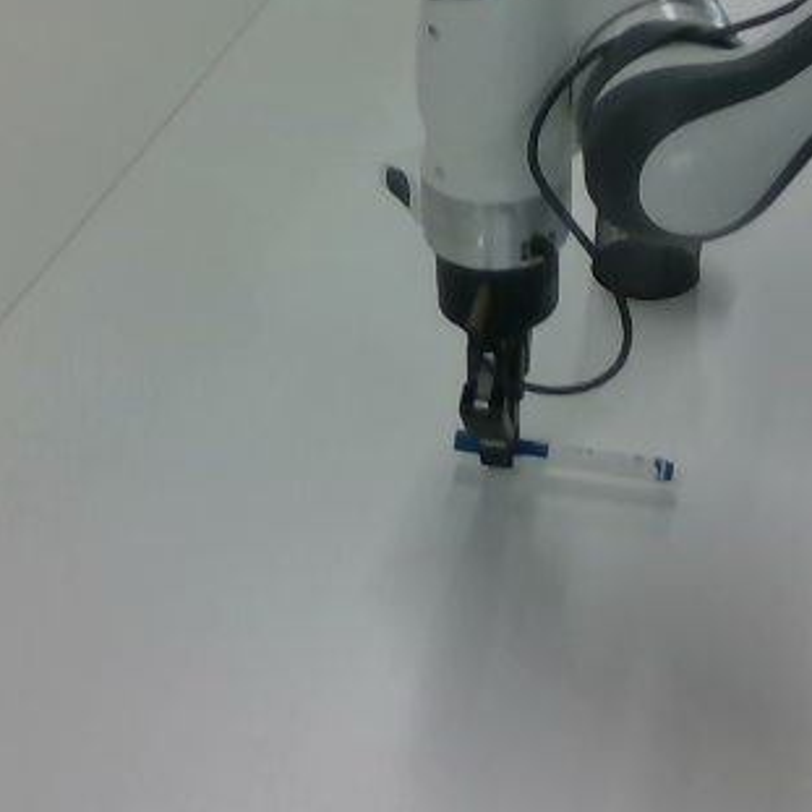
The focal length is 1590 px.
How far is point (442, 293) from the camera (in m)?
0.964
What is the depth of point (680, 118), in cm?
77.3
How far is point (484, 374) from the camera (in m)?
0.969
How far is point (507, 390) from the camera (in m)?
1.010
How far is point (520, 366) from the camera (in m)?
0.987
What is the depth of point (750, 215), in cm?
79.9
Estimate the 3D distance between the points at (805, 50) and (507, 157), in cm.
17.4
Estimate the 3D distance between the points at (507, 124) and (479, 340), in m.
0.158
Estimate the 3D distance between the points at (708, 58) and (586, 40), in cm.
8.4
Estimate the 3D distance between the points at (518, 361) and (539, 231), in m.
0.110
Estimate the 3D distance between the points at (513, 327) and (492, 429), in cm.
6.9
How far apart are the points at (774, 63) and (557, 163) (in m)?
0.155
